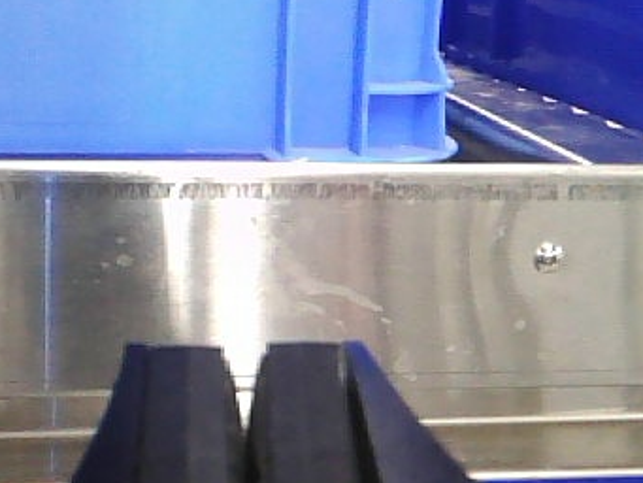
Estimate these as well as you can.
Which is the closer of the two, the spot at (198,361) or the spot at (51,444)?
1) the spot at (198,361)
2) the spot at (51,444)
1
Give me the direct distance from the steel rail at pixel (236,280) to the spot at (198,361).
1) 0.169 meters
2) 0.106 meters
1
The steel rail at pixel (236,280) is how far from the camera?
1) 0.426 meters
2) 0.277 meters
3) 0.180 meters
2
